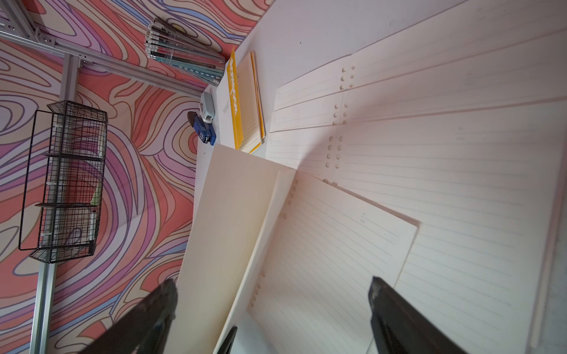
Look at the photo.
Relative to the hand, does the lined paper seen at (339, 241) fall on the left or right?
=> right
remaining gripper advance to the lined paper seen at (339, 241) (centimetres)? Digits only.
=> 10.8
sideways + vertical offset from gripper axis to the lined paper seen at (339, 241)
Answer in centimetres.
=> right: 7.2; down: 7.3
